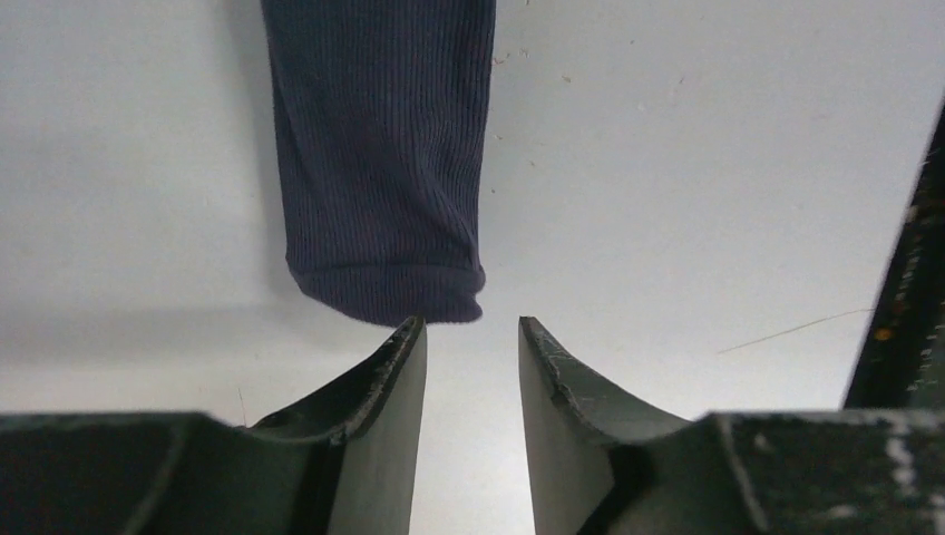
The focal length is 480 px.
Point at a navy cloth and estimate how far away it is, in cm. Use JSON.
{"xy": [382, 61], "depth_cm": 16.7}
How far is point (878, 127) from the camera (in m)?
0.201
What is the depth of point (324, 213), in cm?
19.0
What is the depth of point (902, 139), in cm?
20.4
